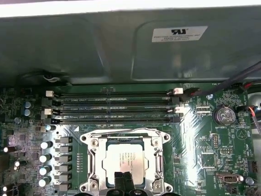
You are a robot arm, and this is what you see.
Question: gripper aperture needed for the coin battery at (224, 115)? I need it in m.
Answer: Approximately 0.024 m.

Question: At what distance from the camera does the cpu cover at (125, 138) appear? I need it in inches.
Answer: Approximately 8.0 in.

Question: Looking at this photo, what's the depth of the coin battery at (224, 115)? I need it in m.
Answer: Approximately 0.200 m.

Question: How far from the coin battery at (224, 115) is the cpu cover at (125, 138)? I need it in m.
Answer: Approximately 0.113 m.

